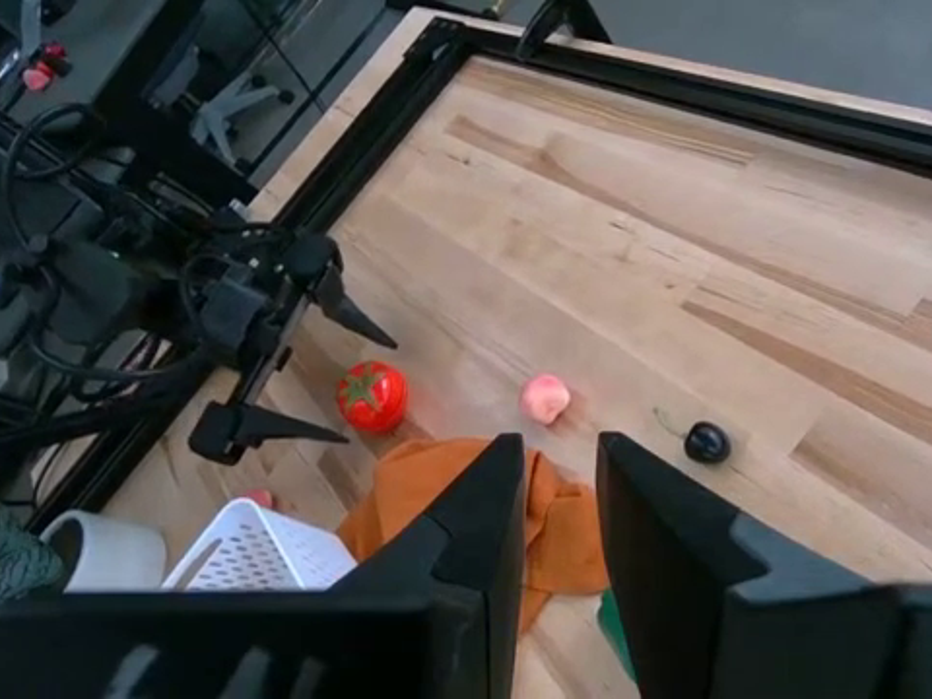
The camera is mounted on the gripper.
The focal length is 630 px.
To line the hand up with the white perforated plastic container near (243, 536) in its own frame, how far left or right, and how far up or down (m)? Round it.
0.19 left, then 0.21 down
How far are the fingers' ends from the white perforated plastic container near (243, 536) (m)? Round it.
0.38
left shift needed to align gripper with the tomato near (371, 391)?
yes
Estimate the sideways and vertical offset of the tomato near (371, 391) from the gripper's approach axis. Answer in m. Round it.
0.11 left, then 0.14 down
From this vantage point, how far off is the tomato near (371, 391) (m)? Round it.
0.47
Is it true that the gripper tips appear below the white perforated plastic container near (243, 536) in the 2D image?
no
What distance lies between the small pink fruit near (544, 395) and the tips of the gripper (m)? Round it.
0.31
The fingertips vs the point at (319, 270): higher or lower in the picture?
lower
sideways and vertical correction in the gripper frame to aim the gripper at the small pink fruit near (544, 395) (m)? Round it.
0.01 right, then 0.12 down
